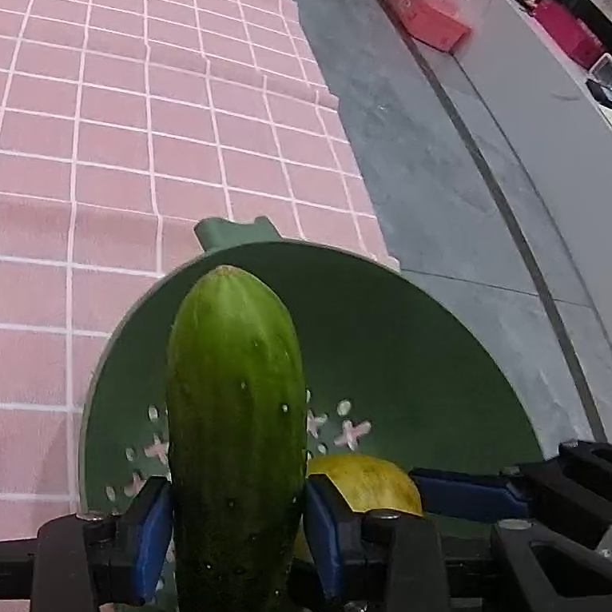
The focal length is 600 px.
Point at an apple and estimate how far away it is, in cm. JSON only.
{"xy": [369, 482], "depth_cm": 21.2}
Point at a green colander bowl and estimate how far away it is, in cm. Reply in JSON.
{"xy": [417, 343], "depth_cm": 26.1}
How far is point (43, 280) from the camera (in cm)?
26.9
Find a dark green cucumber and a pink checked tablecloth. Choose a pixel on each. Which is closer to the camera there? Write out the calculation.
Dark green cucumber: at (237, 423), depth ≈ 11.9 cm
Pink checked tablecloth: at (1, 55), depth ≈ 33.3 cm
Compare the depths: 11.9 < 33.3
Closer to the camera: dark green cucumber
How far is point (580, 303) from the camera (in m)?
1.294
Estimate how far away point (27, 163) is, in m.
0.299
